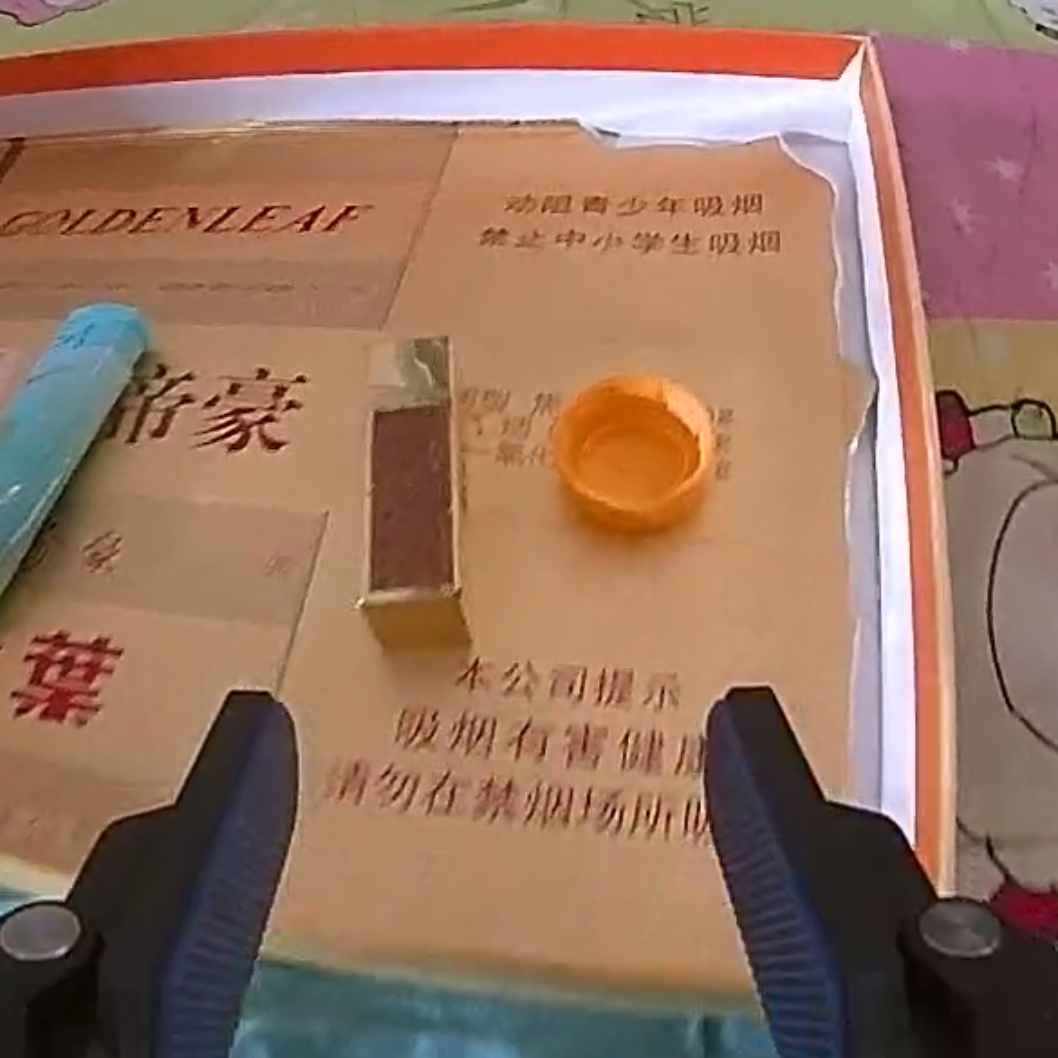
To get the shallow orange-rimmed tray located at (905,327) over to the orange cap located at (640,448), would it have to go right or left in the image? left
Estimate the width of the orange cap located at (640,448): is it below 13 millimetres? No
